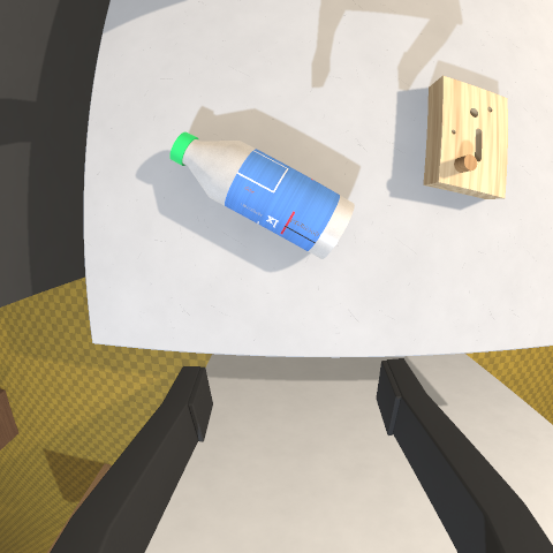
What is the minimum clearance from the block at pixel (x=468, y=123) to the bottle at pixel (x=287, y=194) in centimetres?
9

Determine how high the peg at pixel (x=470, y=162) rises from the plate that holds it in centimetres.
2

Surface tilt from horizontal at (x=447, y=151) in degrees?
1

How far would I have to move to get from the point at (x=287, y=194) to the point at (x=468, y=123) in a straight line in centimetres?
20

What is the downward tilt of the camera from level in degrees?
80

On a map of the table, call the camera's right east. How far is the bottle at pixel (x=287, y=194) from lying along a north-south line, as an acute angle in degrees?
65

